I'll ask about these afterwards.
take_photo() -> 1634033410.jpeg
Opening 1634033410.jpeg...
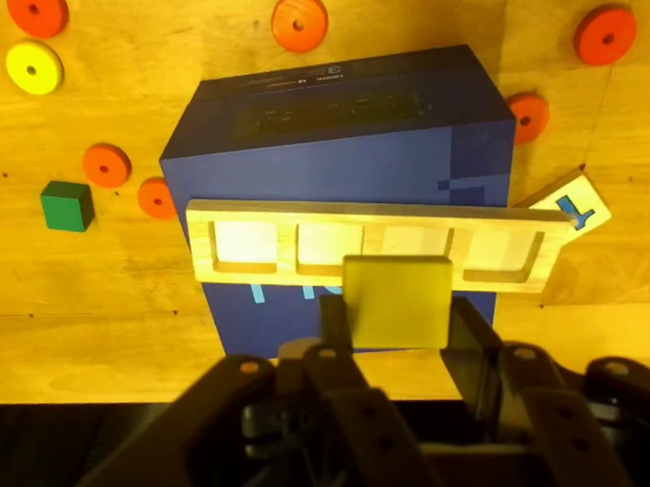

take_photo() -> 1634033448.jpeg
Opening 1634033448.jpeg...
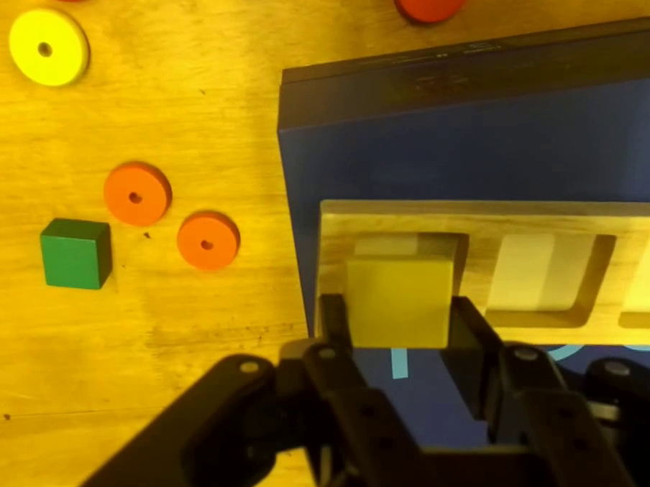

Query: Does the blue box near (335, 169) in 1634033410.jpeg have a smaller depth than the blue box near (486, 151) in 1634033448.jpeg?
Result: no
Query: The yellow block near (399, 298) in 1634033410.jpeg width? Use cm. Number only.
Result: 3.3
